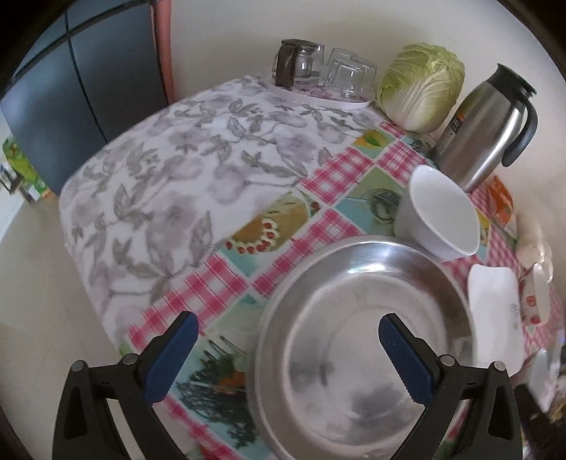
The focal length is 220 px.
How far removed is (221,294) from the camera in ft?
0.607

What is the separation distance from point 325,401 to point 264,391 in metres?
0.060

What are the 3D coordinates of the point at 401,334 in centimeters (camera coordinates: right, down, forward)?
(5.1, 3.8, 8.1)

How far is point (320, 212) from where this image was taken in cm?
23.6

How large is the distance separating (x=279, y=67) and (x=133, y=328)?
0.459 m

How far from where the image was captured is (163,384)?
6.4 centimetres

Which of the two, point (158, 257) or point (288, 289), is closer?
point (288, 289)

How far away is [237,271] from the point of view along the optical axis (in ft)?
0.646

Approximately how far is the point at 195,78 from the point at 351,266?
1238 millimetres

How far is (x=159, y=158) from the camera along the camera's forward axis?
0.826ft

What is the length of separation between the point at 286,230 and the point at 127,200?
0.678 feet

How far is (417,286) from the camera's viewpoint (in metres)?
0.203

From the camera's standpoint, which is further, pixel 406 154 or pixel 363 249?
pixel 406 154

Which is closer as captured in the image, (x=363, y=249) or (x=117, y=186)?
(x=363, y=249)

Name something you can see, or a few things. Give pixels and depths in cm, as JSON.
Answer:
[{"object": "grey floral cloth", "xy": [170, 170], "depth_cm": 24.3}, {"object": "cabbage", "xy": [425, 88], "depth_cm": 23.8}]

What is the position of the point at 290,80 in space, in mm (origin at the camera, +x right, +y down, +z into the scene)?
(7, -337, 338)

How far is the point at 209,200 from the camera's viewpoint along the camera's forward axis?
0.749ft

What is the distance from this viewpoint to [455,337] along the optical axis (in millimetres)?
170
